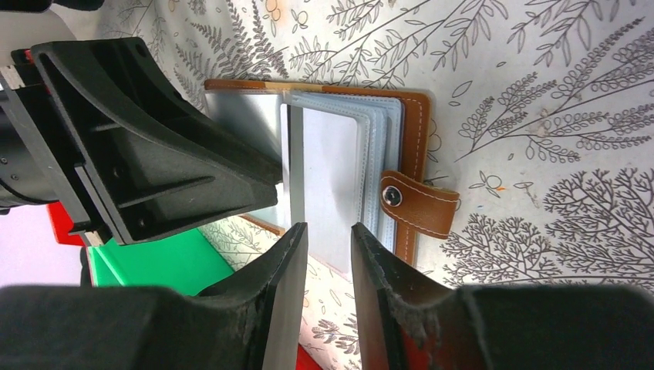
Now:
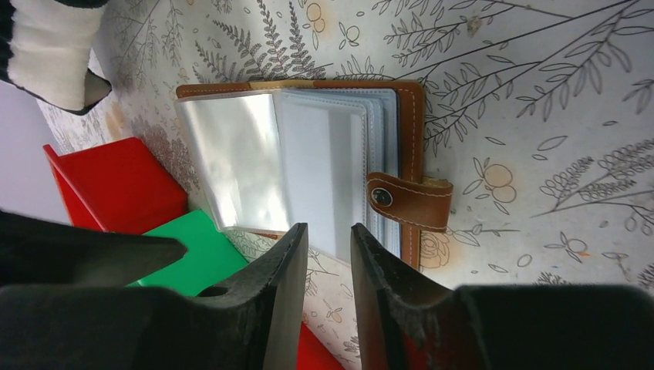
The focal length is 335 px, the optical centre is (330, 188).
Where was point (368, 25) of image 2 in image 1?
[314, 8]
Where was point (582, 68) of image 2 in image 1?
[475, 21]
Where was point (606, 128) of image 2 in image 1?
[499, 68]
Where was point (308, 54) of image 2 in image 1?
[268, 41]
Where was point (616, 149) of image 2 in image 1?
[509, 86]
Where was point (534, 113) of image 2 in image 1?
[446, 65]
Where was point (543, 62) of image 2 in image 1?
[446, 20]
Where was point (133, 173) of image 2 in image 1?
hidden
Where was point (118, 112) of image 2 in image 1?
hidden
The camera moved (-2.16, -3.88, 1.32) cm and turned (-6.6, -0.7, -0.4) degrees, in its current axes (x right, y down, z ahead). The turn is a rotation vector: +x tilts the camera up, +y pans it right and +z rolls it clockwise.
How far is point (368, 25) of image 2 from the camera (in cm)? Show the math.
In image 1: (314, 8)
Lens distortion: small
Corrected for the turn = (314, 8) rotated by (6.6, 0.7, 0.4) degrees = (319, -45)
Shift in y = -45 − 25 = -70 px
Pixels from centre = -45 − 188 = -233 px
Depth = (focal length × move down − pixels from centre × move ahead) / shift = (335 × (-3.88) − (-233) × 1.32) / (-70) = (-1299.8 − (-307.56)) / (-70) = -992.24 / (-70) = 14.2 cm
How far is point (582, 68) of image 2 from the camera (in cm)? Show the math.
In image 1: (475, 21)
Lens distortion: small
Corrected for the turn = (475, 21) rotated by (6.6, 0.7, 0.4) degrees = (491, -30)
Shift in y = -30 − 68 = -98 px
Pixels from centre = -30 − 188 = -218 px
Depth = (focal length × move down − pixels from centre × move ahead) / shift = (335 × (-3.88) − (-218) × 1.32) / (-98) = (-1299.8 − (-287.76)) / (-98) = -1012.04 / (-98) = 10.3 cm
